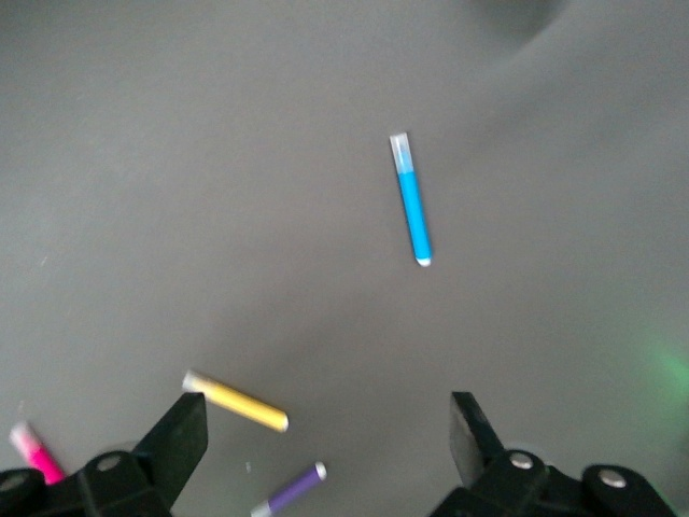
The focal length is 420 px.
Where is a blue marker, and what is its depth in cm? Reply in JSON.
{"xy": [398, 140], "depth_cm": 38.3}
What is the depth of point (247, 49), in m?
0.345
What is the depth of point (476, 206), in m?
0.418
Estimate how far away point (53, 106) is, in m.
0.350
